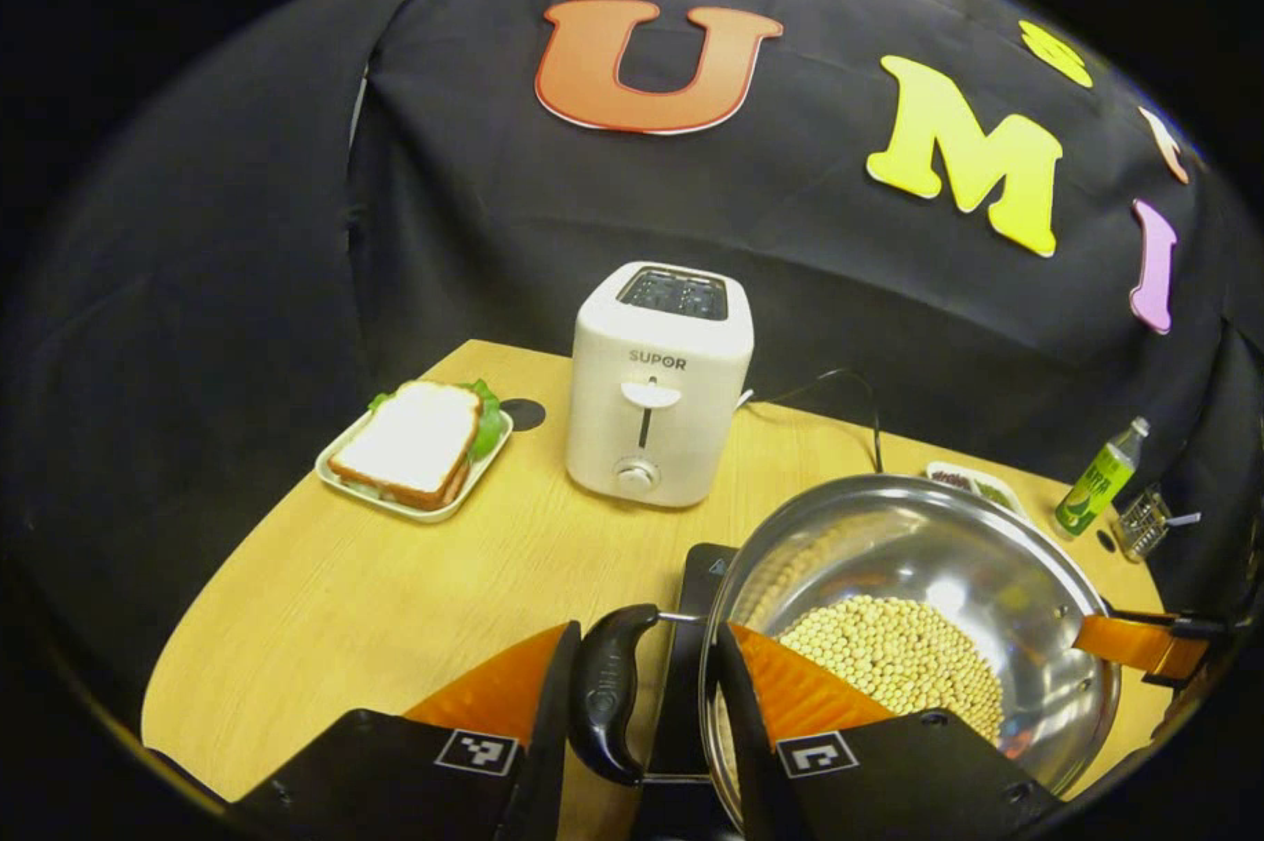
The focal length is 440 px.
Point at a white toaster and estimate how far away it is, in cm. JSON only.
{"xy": [661, 332], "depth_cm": 25.3}
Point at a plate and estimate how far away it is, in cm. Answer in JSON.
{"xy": [349, 488], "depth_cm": 25.8}
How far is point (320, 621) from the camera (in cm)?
18.4
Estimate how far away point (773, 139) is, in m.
0.402
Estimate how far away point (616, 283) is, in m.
0.314
